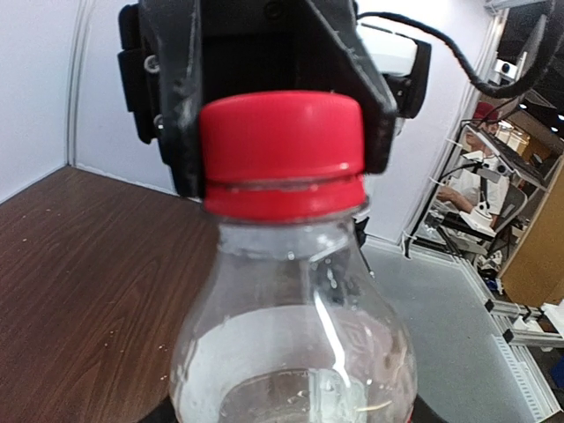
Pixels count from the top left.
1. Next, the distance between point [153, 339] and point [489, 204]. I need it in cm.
135.4 centimetres or so.
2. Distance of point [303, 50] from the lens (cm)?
Maybe 8.5 centimetres.
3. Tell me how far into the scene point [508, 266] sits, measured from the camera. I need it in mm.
Somewhere near 2379 millimetres.
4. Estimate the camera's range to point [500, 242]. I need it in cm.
About 301.1 centimetres from the camera.
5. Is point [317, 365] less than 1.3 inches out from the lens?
nope
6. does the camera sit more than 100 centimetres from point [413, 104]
nope
